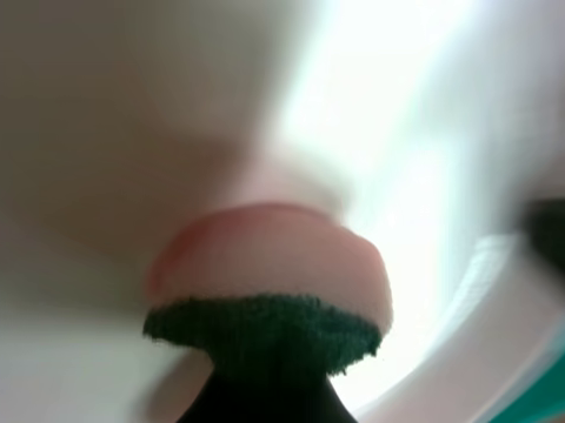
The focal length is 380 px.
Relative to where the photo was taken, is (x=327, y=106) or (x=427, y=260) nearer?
(x=327, y=106)

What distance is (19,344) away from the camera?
79mm

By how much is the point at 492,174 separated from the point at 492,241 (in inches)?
0.82

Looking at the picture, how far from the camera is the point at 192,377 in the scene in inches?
3.81

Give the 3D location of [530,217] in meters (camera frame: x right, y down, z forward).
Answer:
(0.064, 0.002, 0.101)

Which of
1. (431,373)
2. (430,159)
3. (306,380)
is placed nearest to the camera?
(306,380)

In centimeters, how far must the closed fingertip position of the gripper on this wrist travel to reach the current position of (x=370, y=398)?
5.2

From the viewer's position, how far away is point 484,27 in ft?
0.254

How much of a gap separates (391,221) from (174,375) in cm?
6.6

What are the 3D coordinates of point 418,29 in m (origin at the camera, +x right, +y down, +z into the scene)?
(0.026, -0.034, 0.073)

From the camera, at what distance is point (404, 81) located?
7.7 centimetres

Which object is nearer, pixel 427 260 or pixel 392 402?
pixel 427 260

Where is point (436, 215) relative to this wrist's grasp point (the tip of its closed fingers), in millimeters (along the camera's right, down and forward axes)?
(43, -33, 0)

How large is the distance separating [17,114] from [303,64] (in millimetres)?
49

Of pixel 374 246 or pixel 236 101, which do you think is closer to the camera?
pixel 236 101

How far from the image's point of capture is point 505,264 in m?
0.110

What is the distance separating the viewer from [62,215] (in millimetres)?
70

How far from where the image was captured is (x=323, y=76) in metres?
0.072

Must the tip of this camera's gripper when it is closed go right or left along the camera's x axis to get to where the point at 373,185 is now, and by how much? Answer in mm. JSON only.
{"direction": "right", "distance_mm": 25}

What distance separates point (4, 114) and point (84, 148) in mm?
13

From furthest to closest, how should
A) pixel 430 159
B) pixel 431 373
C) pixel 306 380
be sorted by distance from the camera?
pixel 431 373 > pixel 430 159 > pixel 306 380

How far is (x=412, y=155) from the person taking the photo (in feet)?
0.281

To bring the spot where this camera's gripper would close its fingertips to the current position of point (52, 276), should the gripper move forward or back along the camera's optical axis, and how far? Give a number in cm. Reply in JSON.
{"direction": "back", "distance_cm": 2.1}

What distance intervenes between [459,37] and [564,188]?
0.190 ft

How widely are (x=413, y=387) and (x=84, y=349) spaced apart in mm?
101

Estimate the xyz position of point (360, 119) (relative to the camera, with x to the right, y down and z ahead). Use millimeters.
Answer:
(16, -19, 78)

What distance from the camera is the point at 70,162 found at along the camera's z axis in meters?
0.066
